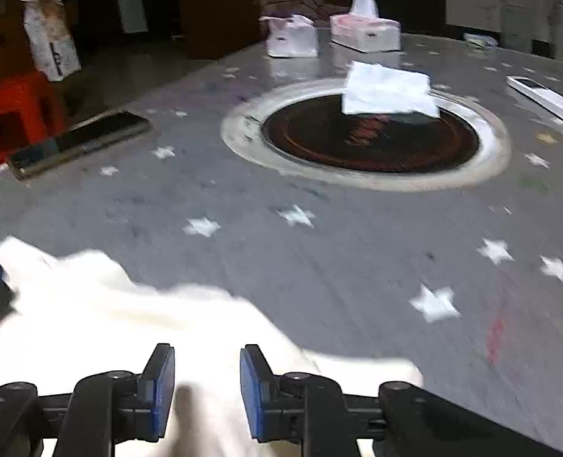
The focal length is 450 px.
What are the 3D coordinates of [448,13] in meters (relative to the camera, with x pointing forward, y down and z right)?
(4.092, -2.190, 1.794)

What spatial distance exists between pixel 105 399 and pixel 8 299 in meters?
0.168

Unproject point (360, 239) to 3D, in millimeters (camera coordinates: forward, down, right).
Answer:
(299, 7, 53)

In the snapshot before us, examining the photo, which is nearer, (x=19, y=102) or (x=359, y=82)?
(x=359, y=82)

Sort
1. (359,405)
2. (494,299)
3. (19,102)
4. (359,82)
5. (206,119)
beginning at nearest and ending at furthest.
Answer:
(359,405), (494,299), (206,119), (359,82), (19,102)

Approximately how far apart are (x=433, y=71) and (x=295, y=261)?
51.8cm

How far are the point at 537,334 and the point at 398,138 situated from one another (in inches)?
10.75

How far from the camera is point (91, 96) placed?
7.530 feet

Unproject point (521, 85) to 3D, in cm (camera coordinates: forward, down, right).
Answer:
(57.1, -20.5, 35.5)

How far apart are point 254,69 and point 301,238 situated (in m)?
0.467

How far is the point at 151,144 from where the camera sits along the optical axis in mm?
458

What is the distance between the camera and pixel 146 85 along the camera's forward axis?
3142mm

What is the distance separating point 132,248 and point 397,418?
0.844ft

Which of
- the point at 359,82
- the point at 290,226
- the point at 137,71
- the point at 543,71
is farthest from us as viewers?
the point at 137,71

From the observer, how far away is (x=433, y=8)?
4.124 meters

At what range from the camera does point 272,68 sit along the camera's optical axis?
2.264 feet

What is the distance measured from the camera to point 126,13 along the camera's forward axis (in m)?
4.437

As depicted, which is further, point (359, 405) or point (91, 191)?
point (91, 191)

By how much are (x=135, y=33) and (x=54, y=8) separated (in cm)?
292.6

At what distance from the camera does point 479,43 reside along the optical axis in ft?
2.729

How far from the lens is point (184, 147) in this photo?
444 millimetres

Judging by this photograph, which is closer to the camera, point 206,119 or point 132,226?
point 132,226

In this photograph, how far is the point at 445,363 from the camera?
0.210 metres
